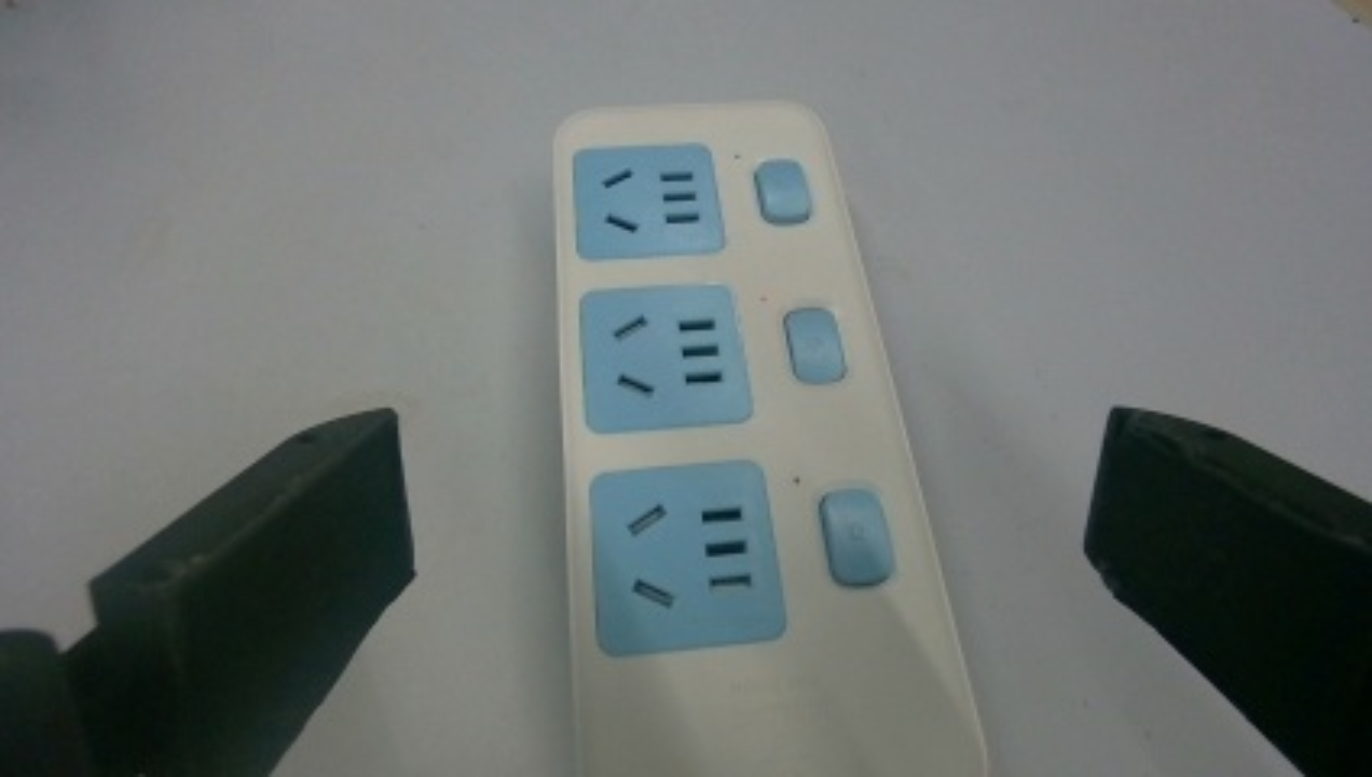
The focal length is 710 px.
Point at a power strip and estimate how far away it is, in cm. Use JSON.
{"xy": [768, 655], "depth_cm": 12.3}
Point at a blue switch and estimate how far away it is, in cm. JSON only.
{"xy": [849, 509], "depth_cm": 13.3}
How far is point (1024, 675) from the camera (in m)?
0.151
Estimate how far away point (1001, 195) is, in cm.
20.8
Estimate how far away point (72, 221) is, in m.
0.191
